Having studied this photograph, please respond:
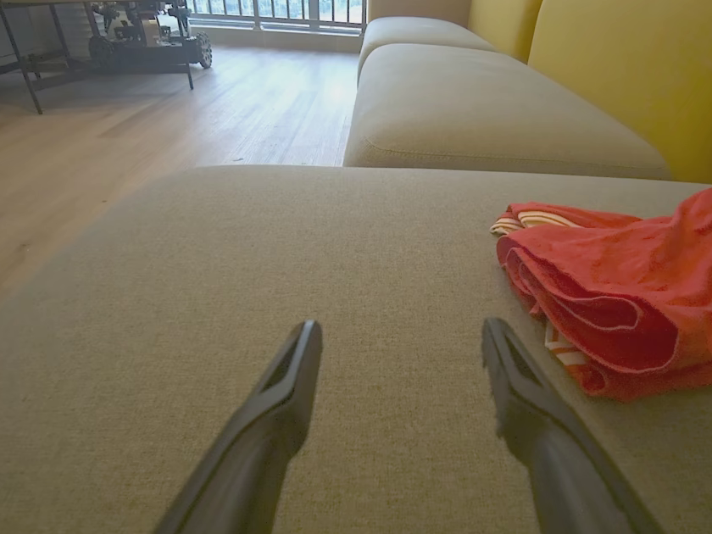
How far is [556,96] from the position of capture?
94.0cm

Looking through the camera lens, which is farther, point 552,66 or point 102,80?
point 102,80

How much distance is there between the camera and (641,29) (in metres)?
0.845

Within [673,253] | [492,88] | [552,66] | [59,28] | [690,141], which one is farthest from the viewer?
[59,28]

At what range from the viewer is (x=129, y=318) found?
27.2 cm

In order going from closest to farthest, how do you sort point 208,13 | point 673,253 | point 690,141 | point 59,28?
1. point 673,253
2. point 690,141
3. point 59,28
4. point 208,13

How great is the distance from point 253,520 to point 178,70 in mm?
2993

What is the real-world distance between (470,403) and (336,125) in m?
1.863

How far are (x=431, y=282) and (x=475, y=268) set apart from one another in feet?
0.130

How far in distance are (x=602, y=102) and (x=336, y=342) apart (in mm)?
1052

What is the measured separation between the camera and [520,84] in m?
1.006

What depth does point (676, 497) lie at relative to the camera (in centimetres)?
17.1

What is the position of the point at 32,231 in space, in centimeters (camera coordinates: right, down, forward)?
(-82.3, -8.9, 112.5)

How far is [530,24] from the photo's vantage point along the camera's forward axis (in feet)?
5.145

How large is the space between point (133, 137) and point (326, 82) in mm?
1269

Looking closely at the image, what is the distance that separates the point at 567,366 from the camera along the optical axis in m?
0.222

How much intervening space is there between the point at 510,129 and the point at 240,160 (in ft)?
3.567

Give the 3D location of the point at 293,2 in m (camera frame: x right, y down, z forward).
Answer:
(-0.496, -2.144, 3.526)

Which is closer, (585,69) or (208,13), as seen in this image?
(585,69)

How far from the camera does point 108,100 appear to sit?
6.960 feet

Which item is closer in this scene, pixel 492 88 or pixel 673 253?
pixel 673 253

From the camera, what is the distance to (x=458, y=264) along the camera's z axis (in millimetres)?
306

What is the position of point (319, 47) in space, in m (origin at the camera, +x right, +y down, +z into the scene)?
(-0.291, -1.789, 3.524)
